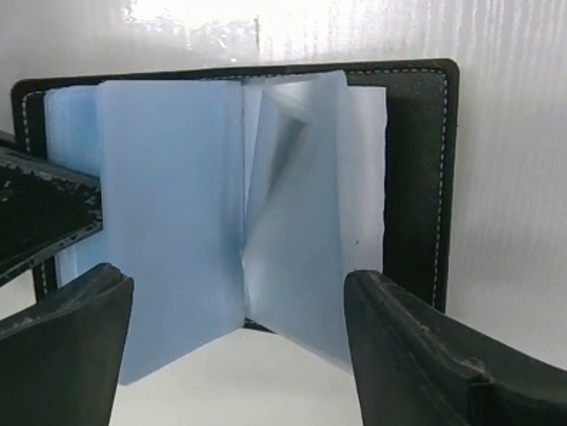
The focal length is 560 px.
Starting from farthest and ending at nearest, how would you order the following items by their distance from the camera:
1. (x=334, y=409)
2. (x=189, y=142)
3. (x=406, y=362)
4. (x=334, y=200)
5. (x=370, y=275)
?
(x=334, y=409)
(x=189, y=142)
(x=334, y=200)
(x=370, y=275)
(x=406, y=362)

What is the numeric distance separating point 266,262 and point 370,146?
0.211 feet

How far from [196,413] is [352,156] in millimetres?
144

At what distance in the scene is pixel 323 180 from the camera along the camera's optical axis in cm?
17.4

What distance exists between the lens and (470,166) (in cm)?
20.7

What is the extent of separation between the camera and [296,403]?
239 mm

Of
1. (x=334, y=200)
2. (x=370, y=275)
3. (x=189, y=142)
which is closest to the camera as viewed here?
(x=370, y=275)

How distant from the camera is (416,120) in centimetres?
19.3

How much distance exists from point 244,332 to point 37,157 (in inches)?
4.31

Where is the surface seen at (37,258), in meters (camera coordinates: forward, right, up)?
(0.171, -0.077, -0.014)

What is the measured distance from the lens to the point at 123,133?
17.5 centimetres

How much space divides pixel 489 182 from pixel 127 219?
0.128 meters

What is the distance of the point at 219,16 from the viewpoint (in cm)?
20.7

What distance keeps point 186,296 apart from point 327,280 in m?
0.055

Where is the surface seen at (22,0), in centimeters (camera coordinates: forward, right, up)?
(21.5, -10.4, 8.5)

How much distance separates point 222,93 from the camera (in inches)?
7.95

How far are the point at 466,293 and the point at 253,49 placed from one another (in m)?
0.122

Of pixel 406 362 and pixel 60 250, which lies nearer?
pixel 406 362

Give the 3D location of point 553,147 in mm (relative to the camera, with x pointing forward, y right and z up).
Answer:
(202, 94, 23)

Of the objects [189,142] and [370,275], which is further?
[189,142]

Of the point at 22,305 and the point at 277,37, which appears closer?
the point at 277,37

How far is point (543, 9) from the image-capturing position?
0.631 feet

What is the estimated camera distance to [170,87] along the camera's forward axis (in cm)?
18.5
